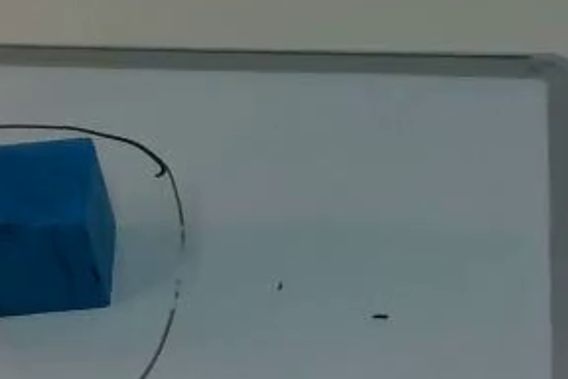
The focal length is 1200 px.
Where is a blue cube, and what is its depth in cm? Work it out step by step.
Location: (38, 220)
Endpoints: (28, 142), (43, 311)
Size in pixels = sqrt((43 - 28)**2 + (311 - 142)**2) = 170 px
Actual size ~ 6.8 cm
Distance from the camera = focal length * actual size / size in pixels = 1200 * 6.8 / 170 = 48.0 cm
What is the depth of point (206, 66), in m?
0.593
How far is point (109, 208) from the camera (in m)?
0.503
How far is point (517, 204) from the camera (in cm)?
51.8
